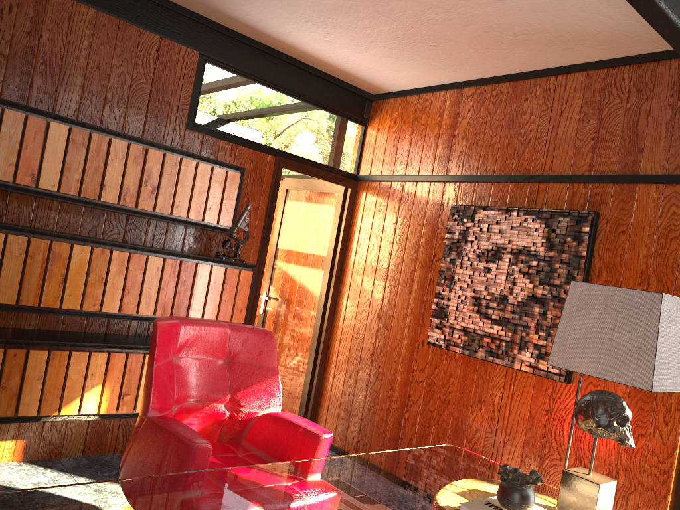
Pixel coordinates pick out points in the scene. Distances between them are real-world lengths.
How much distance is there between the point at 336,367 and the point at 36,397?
6.70 feet

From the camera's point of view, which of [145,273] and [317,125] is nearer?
[145,273]

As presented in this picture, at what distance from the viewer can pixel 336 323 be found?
432 centimetres

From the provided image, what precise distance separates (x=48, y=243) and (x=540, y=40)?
8.49ft

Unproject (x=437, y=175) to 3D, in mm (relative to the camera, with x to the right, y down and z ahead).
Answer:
(628, -508, 3774)

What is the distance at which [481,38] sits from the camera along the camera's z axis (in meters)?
3.06

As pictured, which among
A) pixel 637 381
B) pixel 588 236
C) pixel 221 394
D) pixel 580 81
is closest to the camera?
pixel 637 381

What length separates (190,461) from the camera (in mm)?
1850

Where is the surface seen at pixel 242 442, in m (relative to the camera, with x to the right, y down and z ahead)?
(-0.41, 0.79, 2.49)

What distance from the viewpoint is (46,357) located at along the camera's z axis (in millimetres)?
2778

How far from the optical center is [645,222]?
2797 mm

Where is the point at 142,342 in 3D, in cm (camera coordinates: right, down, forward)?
(-106, 47, 317)

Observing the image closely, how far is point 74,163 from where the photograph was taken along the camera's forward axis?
2.77m

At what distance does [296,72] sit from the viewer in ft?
12.8

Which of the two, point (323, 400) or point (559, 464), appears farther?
point (323, 400)

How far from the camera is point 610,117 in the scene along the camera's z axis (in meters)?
3.00

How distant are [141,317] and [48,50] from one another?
1418 millimetres

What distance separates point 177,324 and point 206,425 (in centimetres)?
47

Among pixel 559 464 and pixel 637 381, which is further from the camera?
pixel 559 464

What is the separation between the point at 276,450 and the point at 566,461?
1.08 metres

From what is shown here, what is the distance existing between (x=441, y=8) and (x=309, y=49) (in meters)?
1.09

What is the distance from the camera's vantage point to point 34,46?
289cm

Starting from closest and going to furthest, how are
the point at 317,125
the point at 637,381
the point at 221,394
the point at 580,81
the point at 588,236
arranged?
the point at 637,381, the point at 221,394, the point at 588,236, the point at 580,81, the point at 317,125
